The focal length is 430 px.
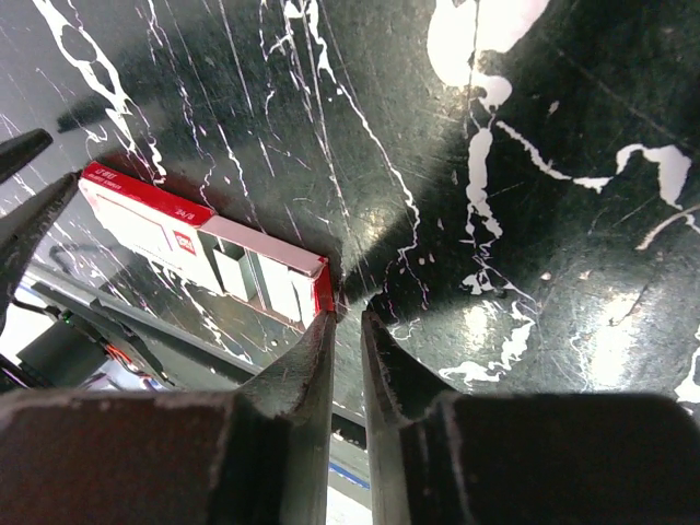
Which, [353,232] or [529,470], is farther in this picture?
[353,232]

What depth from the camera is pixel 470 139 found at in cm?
8.4

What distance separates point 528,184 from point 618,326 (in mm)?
40

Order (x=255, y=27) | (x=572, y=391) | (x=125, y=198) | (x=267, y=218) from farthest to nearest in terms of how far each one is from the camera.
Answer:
(x=125, y=198), (x=267, y=218), (x=572, y=391), (x=255, y=27)

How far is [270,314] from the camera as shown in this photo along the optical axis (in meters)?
0.170

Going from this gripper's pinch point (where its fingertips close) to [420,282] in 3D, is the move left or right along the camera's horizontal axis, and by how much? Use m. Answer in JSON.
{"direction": "right", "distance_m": 0.021}

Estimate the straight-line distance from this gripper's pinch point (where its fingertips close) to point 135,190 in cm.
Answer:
10.0

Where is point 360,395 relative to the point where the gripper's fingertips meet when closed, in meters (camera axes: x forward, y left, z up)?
(0.053, -0.005, -0.041)

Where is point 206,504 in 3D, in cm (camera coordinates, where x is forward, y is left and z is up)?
(3.2, 1.1, -1.8)

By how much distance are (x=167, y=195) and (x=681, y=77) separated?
0.158 m

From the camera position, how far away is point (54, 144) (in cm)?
19.6

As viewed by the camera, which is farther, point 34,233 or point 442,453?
point 34,233

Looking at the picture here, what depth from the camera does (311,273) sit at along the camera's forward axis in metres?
0.136

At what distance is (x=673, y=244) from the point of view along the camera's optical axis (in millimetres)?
77

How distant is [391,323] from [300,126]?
71 mm

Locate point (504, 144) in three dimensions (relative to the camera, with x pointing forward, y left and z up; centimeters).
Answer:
(8.1, -2.9, 2.3)

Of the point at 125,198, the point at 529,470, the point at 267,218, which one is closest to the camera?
the point at 529,470

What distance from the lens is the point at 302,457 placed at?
2.41 inches

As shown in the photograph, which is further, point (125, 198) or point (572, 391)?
point (125, 198)

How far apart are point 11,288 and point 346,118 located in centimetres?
15.0

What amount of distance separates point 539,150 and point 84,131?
17.4cm

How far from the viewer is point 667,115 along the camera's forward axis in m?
0.064

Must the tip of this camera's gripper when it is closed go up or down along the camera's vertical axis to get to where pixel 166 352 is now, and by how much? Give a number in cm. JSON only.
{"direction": "down", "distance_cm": 5.3}

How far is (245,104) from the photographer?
0.111 metres

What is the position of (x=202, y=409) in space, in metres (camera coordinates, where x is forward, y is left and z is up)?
(0.033, 0.012, -0.011)

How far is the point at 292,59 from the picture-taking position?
94 millimetres

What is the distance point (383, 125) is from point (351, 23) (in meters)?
0.021
